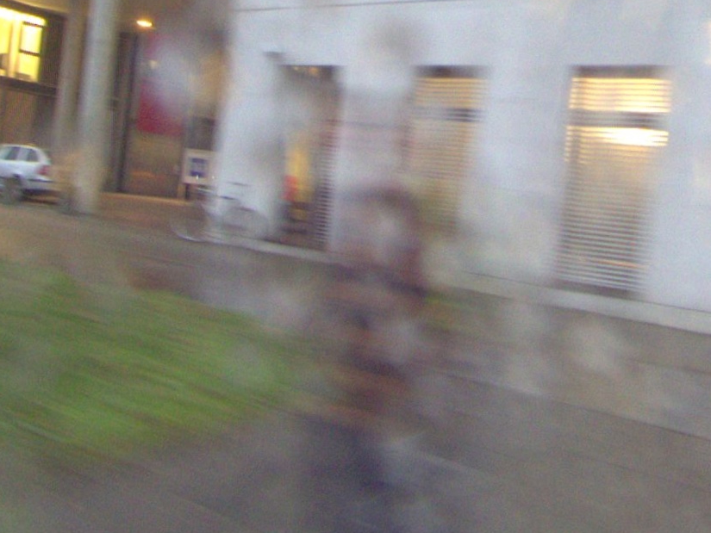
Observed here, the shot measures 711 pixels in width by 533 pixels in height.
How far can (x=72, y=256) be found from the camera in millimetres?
11570

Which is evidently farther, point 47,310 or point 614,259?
point 47,310

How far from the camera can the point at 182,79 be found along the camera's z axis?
4177 cm

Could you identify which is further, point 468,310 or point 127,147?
point 127,147

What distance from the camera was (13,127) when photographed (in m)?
35.0

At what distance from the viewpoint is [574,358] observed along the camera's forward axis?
25.7ft

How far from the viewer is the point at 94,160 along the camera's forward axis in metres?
19.5

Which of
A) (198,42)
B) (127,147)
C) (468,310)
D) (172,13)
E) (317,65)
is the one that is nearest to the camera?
(468,310)

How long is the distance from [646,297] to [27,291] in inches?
281

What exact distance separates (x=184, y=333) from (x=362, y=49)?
7835 millimetres

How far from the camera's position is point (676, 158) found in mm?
10392

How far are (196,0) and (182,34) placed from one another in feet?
39.8

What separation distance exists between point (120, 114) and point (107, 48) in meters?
20.1

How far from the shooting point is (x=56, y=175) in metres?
22.3

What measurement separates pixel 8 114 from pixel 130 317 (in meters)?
30.6

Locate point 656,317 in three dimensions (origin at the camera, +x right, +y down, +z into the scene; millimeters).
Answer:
(3799, 610, 10549)

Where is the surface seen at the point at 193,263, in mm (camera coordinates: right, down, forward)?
(-2292, -53, 12355)

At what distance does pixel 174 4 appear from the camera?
1205 inches

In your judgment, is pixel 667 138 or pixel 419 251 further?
pixel 667 138

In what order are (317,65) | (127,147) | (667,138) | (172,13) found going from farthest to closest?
(127,147), (172,13), (317,65), (667,138)

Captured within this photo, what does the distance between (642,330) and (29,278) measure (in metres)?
6.79

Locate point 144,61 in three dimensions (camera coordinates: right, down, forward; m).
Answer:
(-9.62, -9.08, 39.13)

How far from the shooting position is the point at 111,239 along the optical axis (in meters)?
14.2
